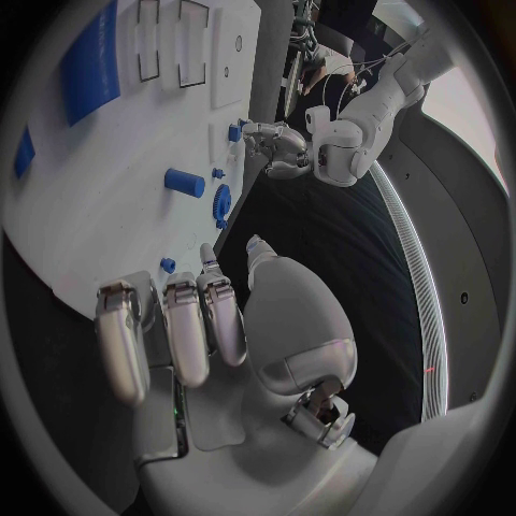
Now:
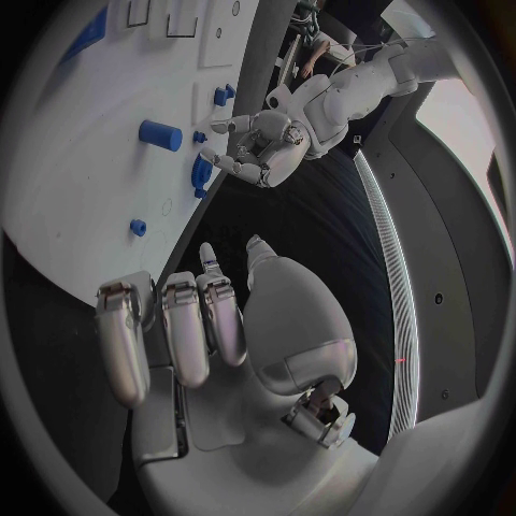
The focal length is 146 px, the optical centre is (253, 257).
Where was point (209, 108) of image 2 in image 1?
[224, 145]
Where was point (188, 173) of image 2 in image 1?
[209, 207]
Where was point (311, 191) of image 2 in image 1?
[328, 206]
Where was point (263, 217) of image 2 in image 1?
[283, 238]
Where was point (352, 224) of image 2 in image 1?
[371, 232]
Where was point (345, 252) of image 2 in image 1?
[367, 262]
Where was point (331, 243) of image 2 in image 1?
[352, 256]
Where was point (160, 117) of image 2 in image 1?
[182, 163]
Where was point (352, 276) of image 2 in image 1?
[375, 287]
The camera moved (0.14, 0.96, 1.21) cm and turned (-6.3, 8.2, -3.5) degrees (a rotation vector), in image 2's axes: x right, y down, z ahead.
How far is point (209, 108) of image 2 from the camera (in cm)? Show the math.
Match in image 1: (224, 145)
Lens distortion: too large to triangulate
Depth ≈ 17.2 cm
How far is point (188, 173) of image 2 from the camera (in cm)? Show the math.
Match in image 1: (209, 207)
Lens distortion: too large to triangulate
Depth ≈ 21.5 cm
